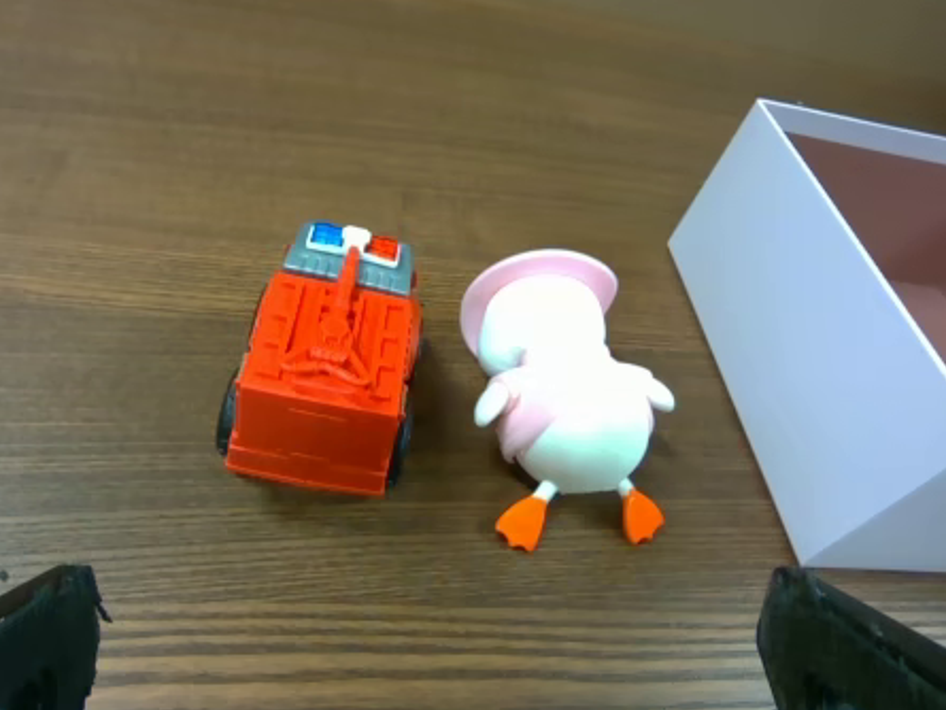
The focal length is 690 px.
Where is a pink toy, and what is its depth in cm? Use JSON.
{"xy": [570, 400], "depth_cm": 23.5}
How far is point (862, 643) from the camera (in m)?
0.073
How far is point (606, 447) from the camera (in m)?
0.230
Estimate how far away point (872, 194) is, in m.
0.361
